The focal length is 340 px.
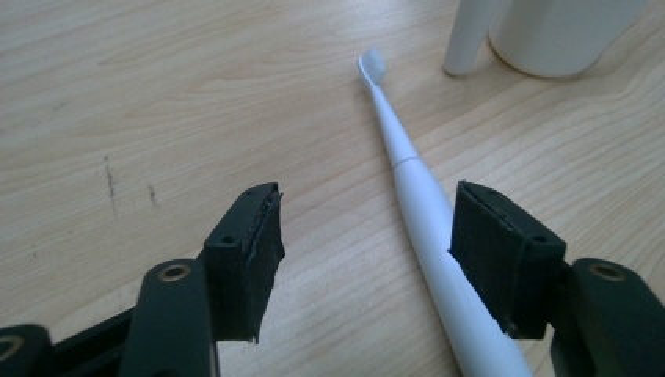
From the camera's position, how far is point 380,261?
0.554 feet

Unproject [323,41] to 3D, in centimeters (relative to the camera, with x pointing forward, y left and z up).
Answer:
(23.7, 0.6, 10.3)

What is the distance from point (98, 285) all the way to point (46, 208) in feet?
0.19

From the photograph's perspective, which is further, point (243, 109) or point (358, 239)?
point (243, 109)

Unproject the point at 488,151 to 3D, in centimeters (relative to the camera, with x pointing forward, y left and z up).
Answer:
(19.5, -9.0, 2.1)

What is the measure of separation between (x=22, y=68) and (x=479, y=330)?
1.052ft

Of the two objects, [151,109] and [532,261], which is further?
[151,109]

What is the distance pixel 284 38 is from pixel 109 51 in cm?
12.4

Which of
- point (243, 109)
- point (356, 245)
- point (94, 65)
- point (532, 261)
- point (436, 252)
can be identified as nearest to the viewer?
point (532, 261)

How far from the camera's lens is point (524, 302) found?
73 millimetres

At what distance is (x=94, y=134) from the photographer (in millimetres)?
207

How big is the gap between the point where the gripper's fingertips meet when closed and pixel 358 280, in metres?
0.06

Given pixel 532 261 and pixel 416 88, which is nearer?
pixel 532 261

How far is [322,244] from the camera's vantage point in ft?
0.57

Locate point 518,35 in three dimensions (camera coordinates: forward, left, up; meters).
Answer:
(0.205, -0.113, 0.093)

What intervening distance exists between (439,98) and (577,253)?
11.4cm

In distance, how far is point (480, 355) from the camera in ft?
0.44

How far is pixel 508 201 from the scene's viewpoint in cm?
8.7

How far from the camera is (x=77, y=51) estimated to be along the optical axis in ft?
0.79

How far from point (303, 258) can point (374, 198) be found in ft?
0.16

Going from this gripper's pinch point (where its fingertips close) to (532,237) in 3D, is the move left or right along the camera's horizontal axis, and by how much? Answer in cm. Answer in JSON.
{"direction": "right", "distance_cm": 3.2}

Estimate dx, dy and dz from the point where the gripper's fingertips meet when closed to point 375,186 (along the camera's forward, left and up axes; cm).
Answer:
(7.3, -1.4, 0.9)

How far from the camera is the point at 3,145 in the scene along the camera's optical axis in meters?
0.20

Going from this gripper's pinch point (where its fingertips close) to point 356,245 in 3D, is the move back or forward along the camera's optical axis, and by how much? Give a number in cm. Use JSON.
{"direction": "forward", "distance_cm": 5.9}

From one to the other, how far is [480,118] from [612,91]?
88mm

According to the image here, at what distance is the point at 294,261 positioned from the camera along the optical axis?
0.17 m

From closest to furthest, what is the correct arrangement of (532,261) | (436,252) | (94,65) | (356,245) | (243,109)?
(532,261) < (436,252) < (356,245) < (243,109) < (94,65)
